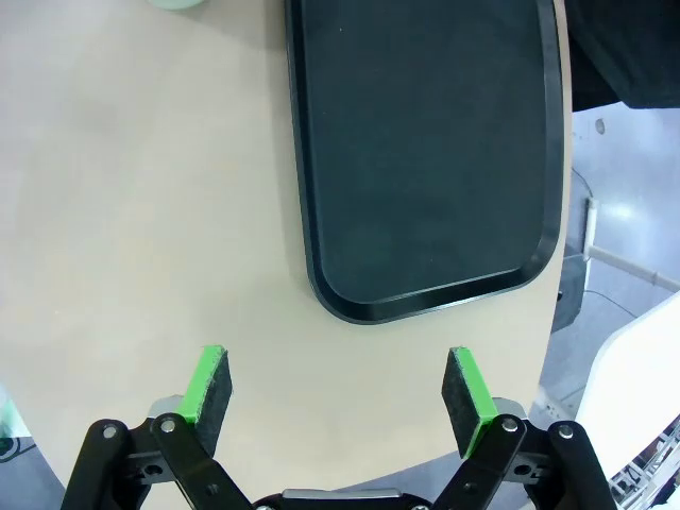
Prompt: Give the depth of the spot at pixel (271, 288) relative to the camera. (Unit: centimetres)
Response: Looks like 30.2 cm.

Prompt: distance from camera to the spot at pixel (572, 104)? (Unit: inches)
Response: 13.3 in.

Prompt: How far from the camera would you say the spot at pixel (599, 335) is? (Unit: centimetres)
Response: It's 179.3 cm away.

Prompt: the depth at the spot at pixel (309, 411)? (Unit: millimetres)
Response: Approximately 351 mm.

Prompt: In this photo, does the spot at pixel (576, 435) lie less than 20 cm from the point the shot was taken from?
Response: yes

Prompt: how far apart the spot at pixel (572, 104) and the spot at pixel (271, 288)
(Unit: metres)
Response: 0.364 m or so.

